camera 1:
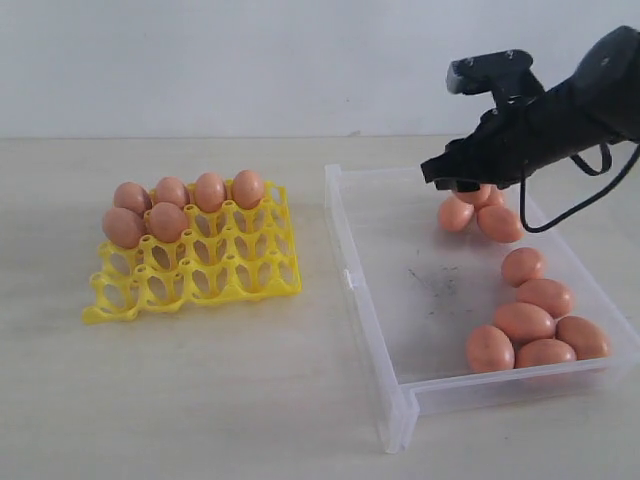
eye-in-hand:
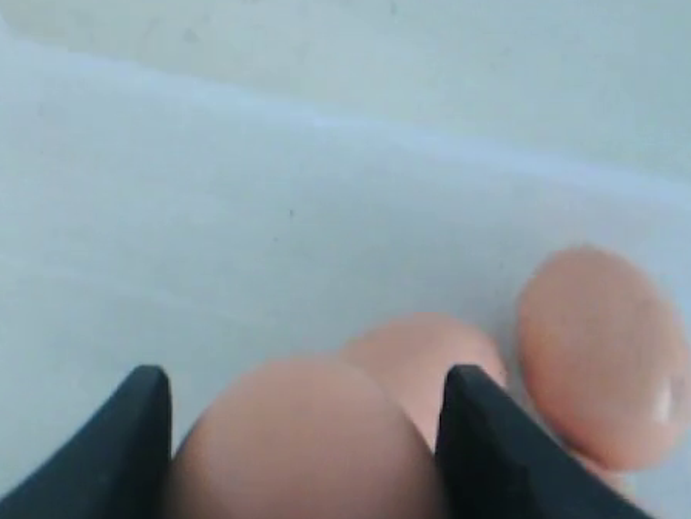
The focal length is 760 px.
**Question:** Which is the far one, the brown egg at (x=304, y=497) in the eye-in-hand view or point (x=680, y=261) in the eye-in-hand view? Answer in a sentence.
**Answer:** Between the brown egg at (x=304, y=497) in the eye-in-hand view and point (x=680, y=261) in the eye-in-hand view, the more distant from the lens is point (x=680, y=261) in the eye-in-hand view.

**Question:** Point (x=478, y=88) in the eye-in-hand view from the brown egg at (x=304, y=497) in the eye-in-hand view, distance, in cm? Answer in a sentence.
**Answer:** Point (x=478, y=88) in the eye-in-hand view and the brown egg at (x=304, y=497) in the eye-in-hand view sit about 19.8 cm from each other.

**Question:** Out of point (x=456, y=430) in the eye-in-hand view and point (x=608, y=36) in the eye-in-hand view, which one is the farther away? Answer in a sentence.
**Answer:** From the camera's viewpoint, the farther of point (x=456, y=430) in the eye-in-hand view and point (x=608, y=36) in the eye-in-hand view is point (x=608, y=36) in the eye-in-hand view.

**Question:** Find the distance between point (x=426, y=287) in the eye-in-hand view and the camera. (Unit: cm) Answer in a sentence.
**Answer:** The z-distance from the camera to point (x=426, y=287) in the eye-in-hand view is 24.0 cm.

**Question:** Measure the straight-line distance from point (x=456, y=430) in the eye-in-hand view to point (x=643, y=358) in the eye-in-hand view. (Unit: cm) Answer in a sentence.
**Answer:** A string stretched from point (x=456, y=430) in the eye-in-hand view to point (x=643, y=358) in the eye-in-hand view would measure 10.1 cm.

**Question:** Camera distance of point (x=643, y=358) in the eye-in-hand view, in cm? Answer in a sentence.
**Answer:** Point (x=643, y=358) in the eye-in-hand view is at a depth of 19.2 cm.

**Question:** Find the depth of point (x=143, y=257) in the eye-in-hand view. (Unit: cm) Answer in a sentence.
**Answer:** Point (x=143, y=257) in the eye-in-hand view has a depth from the camera of 24.2 cm.

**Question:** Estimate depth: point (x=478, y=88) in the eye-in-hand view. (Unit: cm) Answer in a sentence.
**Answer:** Measured from the camera, point (x=478, y=88) in the eye-in-hand view is 25.9 cm away.

